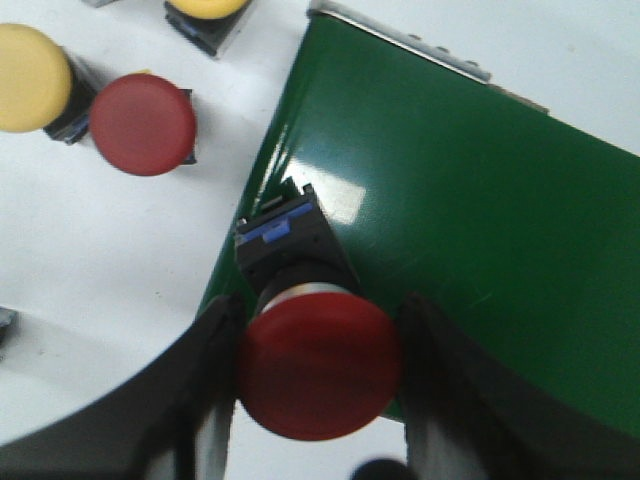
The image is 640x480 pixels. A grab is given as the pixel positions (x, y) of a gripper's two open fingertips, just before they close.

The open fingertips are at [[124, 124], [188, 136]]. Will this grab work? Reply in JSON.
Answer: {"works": false, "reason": "too_narrow"}

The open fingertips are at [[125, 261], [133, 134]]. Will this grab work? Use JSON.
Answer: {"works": false, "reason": "finger_hits_object"}

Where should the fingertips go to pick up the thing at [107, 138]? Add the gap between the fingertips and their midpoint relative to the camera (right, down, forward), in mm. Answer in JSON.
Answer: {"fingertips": [[140, 196], [174, 60]], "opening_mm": 61, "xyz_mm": [-71, -38, 213]}

